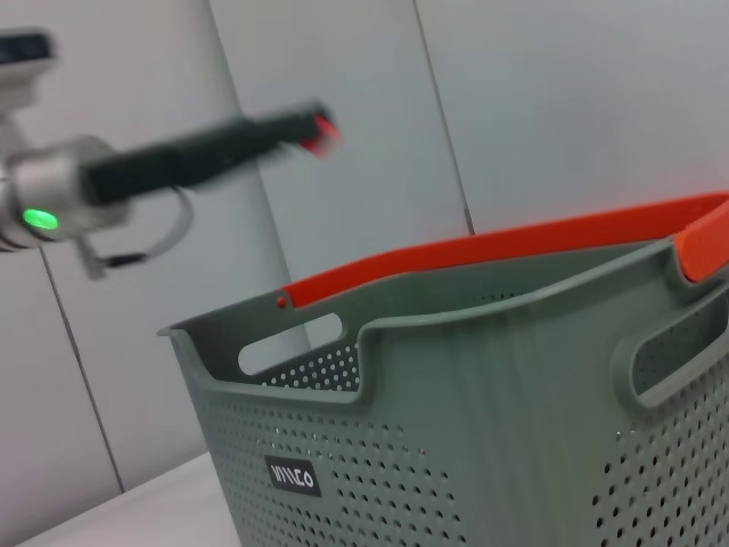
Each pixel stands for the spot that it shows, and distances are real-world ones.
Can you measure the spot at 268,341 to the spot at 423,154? 16.9 in
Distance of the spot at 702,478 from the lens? 13.4 in
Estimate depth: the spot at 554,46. 18.6 in
